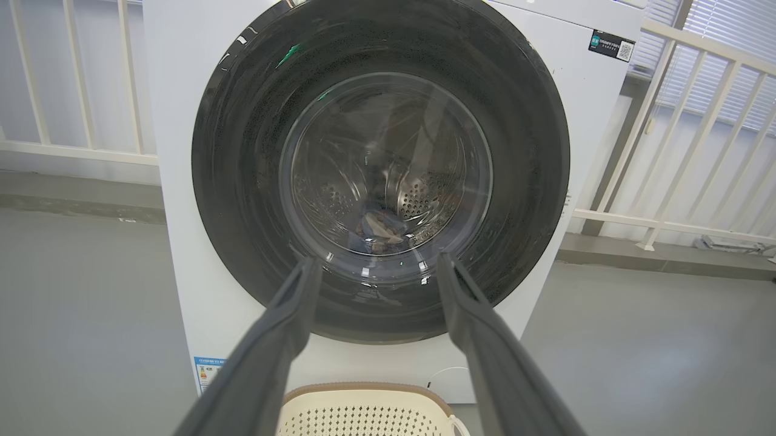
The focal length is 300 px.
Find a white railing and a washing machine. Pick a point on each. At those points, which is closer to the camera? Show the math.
White railing: pixel (677, 37), depth ≈ 85.7 cm
Washing machine: pixel (378, 126), depth ≈ 38.2 cm
Comparison: 38.2 < 85.7
Closer: washing machine
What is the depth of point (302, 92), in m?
0.33
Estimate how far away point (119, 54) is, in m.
0.85
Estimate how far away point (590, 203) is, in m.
1.18
